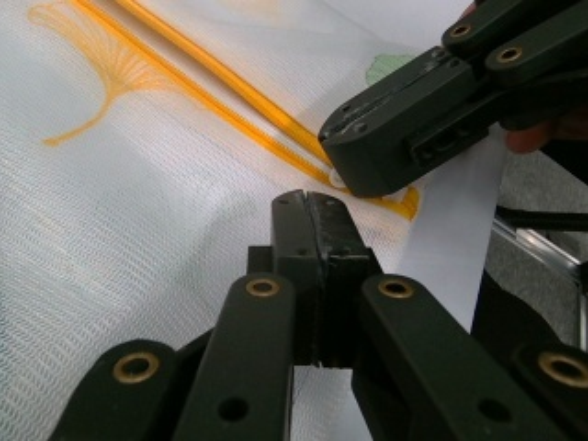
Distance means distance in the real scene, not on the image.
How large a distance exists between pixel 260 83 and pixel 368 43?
2.44 inches

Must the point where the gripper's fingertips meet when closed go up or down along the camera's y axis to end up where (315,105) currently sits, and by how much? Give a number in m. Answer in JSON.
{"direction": "up", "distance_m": 0.043}

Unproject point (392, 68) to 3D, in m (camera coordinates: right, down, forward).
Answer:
(0.040, -0.063, 0.169)

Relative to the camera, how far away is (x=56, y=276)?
84 mm

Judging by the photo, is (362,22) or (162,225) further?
(362,22)

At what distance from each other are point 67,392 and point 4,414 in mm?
11

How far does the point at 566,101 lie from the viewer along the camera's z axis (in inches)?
3.72

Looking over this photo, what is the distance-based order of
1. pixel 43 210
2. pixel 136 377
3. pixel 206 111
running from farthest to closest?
pixel 206 111 → pixel 43 210 → pixel 136 377

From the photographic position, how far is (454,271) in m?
0.132

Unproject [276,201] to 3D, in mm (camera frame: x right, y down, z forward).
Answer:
(-4, -4, 91)

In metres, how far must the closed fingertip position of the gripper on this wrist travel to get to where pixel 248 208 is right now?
0.016

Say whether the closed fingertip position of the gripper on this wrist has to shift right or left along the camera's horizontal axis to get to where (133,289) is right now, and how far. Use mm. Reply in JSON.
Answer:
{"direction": "left", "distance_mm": 39}

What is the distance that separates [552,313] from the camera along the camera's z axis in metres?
1.076

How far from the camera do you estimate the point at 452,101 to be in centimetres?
10.1

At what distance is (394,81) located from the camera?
4.34 inches

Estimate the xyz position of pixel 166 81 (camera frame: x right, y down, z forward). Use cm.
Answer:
(-4.0, -4.3, 12.1)

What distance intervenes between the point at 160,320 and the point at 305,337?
0.037 meters

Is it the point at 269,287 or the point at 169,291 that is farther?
the point at 169,291

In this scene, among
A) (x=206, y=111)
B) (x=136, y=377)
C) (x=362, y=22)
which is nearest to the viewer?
(x=136, y=377)

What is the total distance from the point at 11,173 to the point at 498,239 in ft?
3.977

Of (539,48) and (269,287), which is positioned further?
(539,48)

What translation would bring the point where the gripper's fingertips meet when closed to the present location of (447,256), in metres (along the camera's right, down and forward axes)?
(0.048, 0.010, 0.022)

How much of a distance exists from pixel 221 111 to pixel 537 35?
8.4 centimetres

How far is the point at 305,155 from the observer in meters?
0.130

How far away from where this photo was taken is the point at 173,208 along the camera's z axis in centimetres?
10.4

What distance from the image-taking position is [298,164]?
0.128 metres

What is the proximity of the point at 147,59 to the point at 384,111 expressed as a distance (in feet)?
0.247
